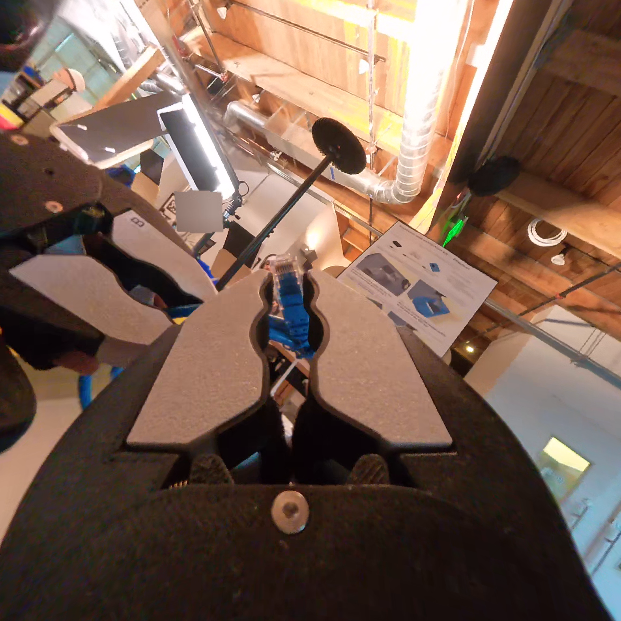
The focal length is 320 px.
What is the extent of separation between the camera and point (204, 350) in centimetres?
8.4

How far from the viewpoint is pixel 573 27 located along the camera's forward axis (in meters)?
2.008

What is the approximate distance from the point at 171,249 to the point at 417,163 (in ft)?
10.121

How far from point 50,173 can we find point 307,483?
12.86 inches

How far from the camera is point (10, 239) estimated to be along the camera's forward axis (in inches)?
4.44

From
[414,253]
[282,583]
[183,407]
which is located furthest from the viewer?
[414,253]

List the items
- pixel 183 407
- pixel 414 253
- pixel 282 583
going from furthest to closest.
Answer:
1. pixel 414 253
2. pixel 183 407
3. pixel 282 583

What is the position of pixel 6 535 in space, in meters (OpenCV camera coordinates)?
(-0.048, 0.035, 0.049)

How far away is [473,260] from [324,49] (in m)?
3.526

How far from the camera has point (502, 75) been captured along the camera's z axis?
1713 millimetres

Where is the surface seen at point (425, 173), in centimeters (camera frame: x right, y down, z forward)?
(127.8, -154.9, 358.4)

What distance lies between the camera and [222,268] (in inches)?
90.49

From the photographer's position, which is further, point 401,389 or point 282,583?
point 401,389

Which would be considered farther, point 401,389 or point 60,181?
point 60,181

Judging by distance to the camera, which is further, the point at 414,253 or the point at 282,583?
the point at 414,253

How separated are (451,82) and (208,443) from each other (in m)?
3.510

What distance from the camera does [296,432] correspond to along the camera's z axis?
403mm

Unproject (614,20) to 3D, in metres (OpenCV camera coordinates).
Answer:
(1.759, -1.691, 1.877)

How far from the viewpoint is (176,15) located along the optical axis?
4.134m

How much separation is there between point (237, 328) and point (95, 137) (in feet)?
4.241

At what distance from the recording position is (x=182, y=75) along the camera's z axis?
14.614ft

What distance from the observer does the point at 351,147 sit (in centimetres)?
181.6

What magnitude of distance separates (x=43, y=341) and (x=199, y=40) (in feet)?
19.552
